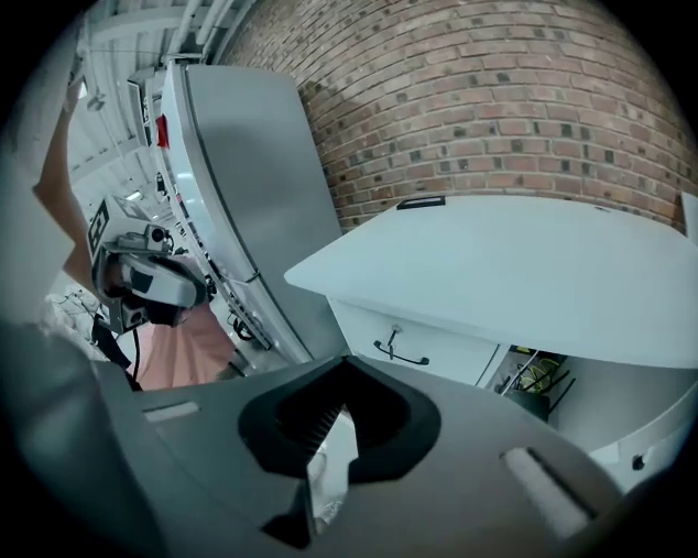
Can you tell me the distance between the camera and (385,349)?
1.039ft

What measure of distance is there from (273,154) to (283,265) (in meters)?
0.43

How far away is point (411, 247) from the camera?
0.853ft

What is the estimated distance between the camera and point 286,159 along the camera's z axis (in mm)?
554

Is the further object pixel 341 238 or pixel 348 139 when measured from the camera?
pixel 348 139

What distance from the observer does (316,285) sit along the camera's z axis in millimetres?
234

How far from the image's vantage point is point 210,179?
0.36 meters

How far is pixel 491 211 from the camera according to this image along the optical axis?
30.8cm

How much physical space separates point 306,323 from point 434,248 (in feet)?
2.12

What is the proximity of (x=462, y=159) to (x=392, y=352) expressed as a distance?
63.9 cm

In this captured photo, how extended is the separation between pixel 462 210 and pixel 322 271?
379mm

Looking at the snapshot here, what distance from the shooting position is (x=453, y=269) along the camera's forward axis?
0.18m

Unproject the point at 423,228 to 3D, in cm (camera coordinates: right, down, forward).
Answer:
(15.3, -10.4, 31.8)

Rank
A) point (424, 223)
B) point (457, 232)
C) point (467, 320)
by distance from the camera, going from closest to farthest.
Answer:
point (467, 320), point (457, 232), point (424, 223)

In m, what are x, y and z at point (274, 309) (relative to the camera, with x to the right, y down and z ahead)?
(-0.283, 0.118, 0.601)

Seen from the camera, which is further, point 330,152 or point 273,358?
point 273,358

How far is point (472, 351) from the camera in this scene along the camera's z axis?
0.19 meters

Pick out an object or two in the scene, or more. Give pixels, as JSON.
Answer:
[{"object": "brick wall", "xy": [493, 109]}]
